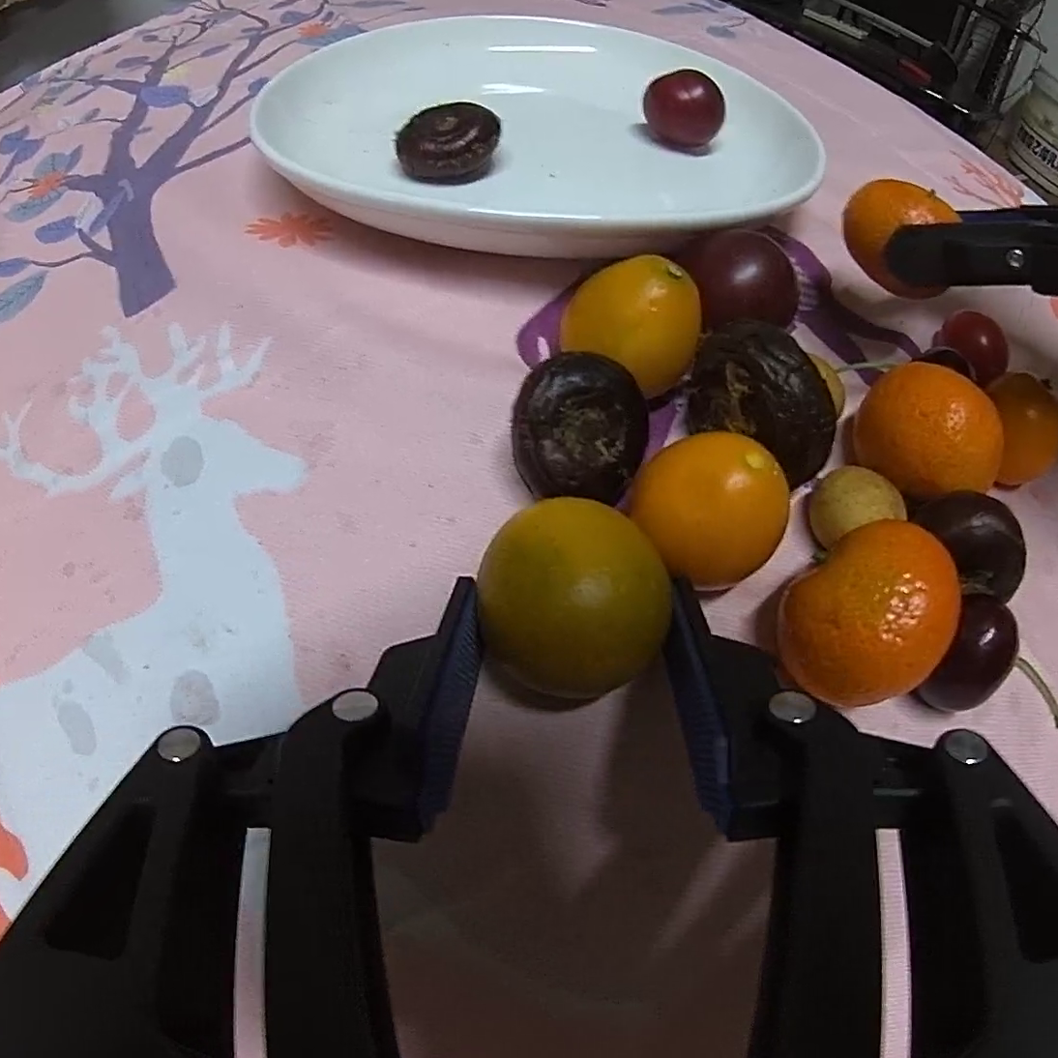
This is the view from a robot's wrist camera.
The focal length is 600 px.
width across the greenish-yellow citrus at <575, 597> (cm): 3.5
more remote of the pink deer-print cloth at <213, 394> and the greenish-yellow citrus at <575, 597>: pink deer-print cloth
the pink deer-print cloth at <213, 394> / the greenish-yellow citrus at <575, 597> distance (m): 0.125
